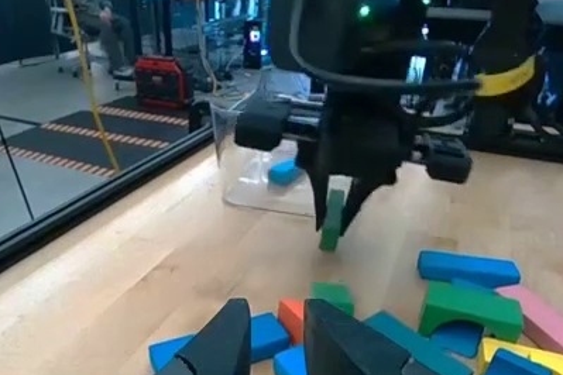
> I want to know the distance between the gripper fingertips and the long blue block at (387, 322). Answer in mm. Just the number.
231
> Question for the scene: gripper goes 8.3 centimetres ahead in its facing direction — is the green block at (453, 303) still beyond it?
yes
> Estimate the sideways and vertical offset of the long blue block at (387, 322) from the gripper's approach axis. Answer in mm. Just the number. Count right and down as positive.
98, 101
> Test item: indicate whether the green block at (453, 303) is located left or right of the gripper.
right
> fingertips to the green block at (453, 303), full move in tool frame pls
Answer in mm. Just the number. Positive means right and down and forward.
141, 86, 181
